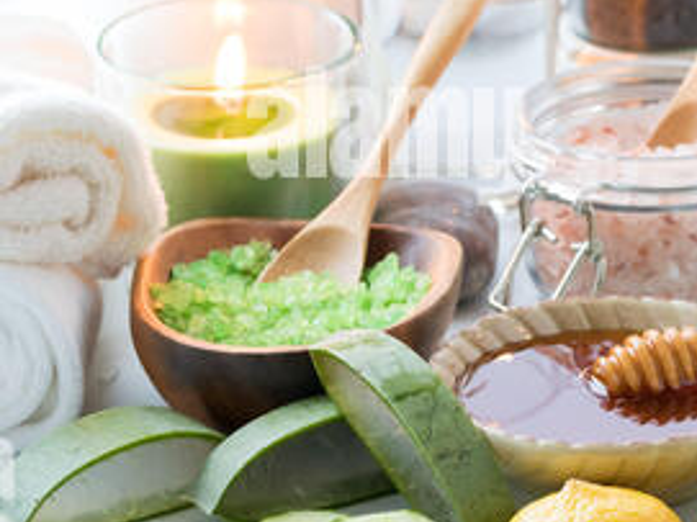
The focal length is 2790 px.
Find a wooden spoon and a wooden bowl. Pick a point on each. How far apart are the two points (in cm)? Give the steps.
Wooden spoon: at (363, 189), depth ~ 101.5 cm
Wooden bowl: at (268, 369), depth ~ 92.0 cm
Gap in the image plane ~ 6.6 cm
Depth gap = 101.5 - 92.0 = 9.5 cm
Straight-line distance = sqrt(gap in the image plane**2 + depth gap**2) = sqrt(6.6**2 + 9.5**2) = 11.6 cm
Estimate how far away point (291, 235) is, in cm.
101.2
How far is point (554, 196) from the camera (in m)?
1.009
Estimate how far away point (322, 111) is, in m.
1.041
